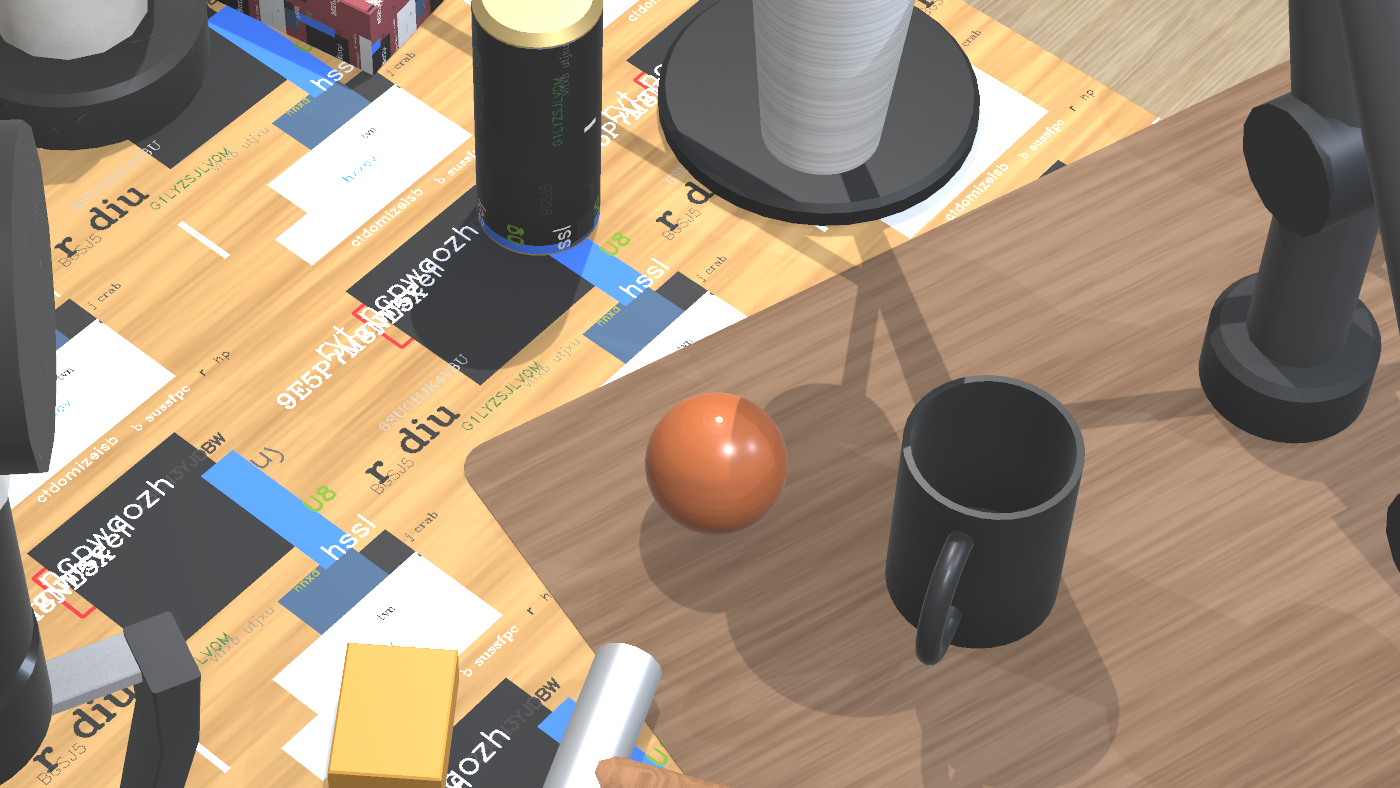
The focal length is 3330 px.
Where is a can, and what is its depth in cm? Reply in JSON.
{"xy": [537, 121], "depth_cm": 135.3}
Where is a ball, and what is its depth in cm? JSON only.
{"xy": [716, 463], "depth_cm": 129.2}
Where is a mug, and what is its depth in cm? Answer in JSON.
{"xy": [971, 551], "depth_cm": 125.5}
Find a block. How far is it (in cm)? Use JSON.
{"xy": [394, 717], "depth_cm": 124.9}
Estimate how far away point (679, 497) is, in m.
1.300
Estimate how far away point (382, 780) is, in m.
1.236
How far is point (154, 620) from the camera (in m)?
1.013
